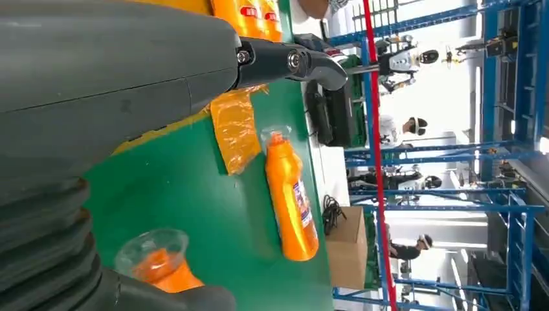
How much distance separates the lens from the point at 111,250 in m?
0.259

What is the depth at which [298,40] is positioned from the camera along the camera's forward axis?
75.0 cm

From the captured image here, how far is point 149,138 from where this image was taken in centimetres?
30.5

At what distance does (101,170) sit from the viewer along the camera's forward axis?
254 mm
